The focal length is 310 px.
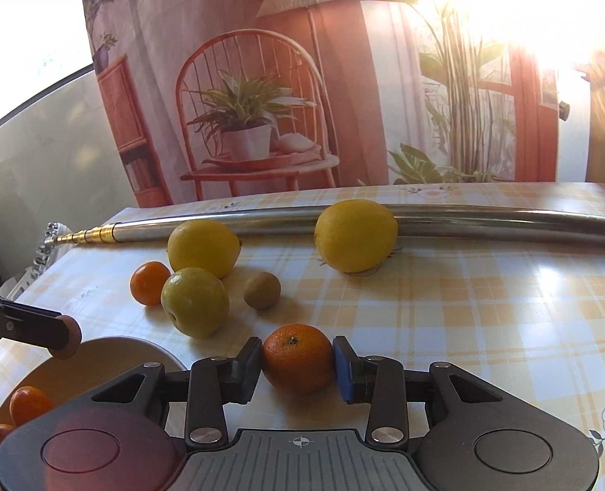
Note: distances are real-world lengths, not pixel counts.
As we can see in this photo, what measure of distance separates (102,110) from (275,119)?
0.82 metres

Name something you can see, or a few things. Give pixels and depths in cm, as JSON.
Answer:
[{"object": "dimpled round mandarin", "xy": [298, 357], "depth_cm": 12.4}]

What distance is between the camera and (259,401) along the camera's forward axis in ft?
0.49

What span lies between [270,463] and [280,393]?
0.12m

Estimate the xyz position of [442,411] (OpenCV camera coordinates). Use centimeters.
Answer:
(3.5, 4.0, 6.3)

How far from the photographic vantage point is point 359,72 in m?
0.56

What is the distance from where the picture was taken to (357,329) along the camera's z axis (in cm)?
18.4

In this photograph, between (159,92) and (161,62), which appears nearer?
(161,62)

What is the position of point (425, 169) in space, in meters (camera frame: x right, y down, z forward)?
(0.262, -0.167, 0.612)

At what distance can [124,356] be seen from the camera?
6.56 inches

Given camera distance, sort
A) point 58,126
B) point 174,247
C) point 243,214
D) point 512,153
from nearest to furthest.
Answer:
point 174,247, point 243,214, point 512,153, point 58,126

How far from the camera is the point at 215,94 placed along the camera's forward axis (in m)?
0.68

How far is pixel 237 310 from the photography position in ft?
0.73

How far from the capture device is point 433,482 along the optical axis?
0.04 meters

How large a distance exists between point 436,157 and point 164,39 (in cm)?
73.7

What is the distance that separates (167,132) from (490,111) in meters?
0.81

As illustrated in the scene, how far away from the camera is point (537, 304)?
159 mm
